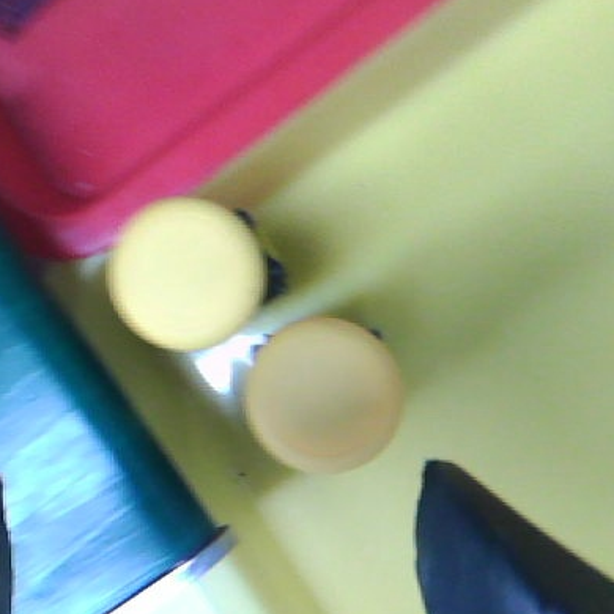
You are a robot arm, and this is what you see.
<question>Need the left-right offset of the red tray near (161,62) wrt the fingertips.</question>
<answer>From here, 2.1 cm left.</answer>
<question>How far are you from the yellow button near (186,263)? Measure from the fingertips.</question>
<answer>Approximately 9.0 cm.</answer>
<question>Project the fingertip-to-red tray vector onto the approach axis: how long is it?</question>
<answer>I'd say 18.7 cm.</answer>
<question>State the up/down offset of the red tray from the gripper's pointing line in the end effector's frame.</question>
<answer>Just 5.8 cm up.</answer>
